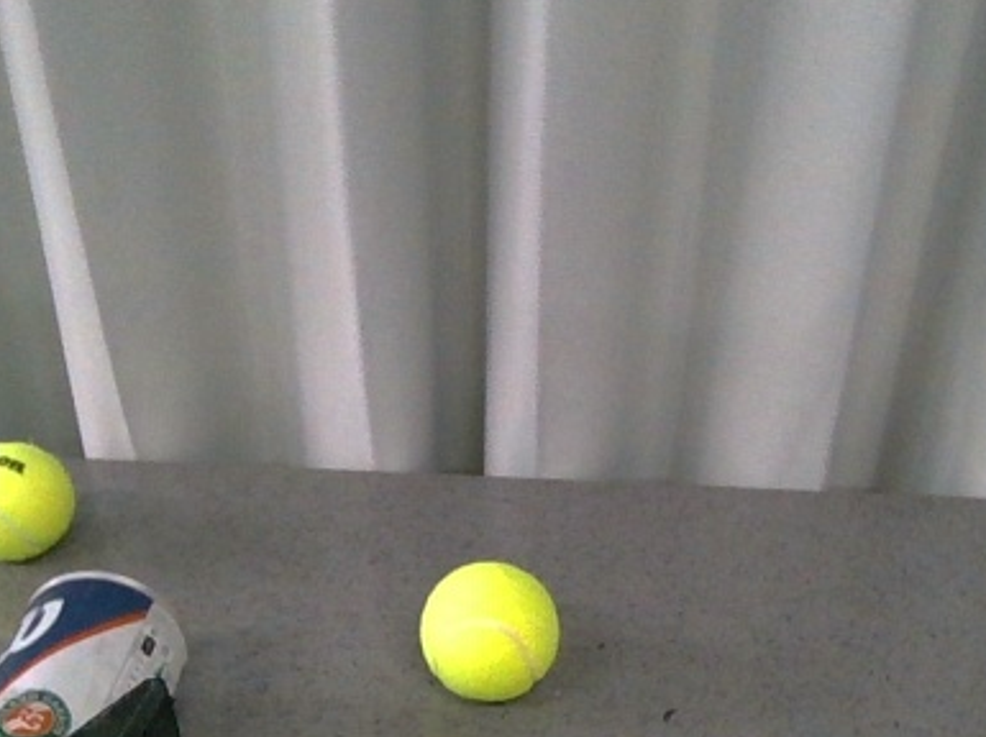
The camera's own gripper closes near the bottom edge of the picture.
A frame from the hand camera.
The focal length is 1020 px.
Q1. How much space is there between your fingertips and the tennis ball at [487, 615]?
A1. 382 millimeters.

